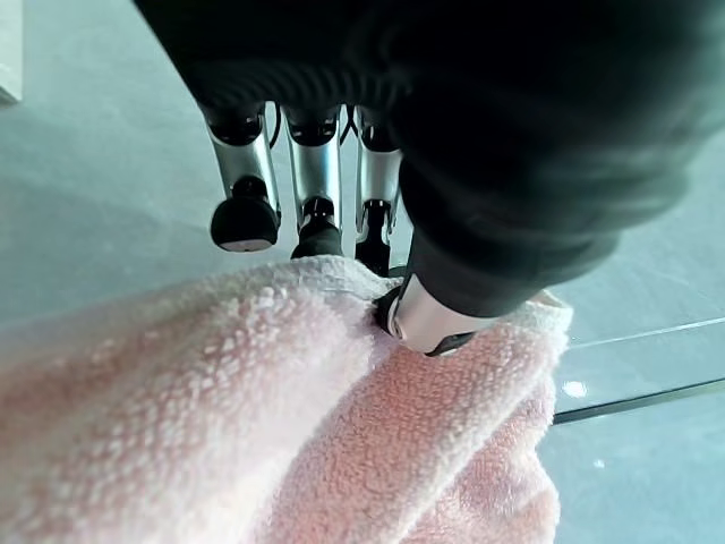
[request] How far into the scene is point (22, 453), counting from the camera (mm)? Answer in JSON.
[reply] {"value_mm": 132}
[request] What's the 3D distance point (271, 98) to point (31, 525) (mm)? Answer in JSON.
[reply] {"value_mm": 156}
[request] How far is point (403, 158) from me, looking through this camera (mm)? Answer in JSON.
[reply] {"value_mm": 65}
[request] Can you tell me whether point (31, 525) or point (271, 98) is closer to the camera? Answer in JSON.
[reply] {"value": "point (271, 98)"}
